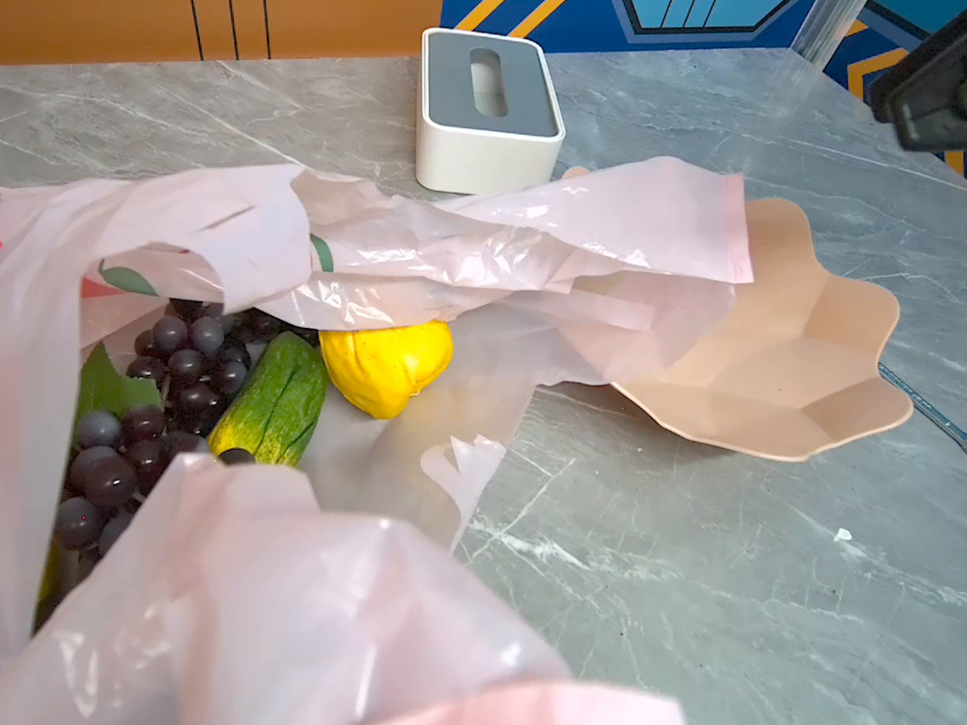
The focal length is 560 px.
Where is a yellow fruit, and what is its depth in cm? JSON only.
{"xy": [383, 364], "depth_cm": 28.0}
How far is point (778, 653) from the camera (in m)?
0.300
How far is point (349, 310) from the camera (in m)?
0.252
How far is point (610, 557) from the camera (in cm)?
31.9
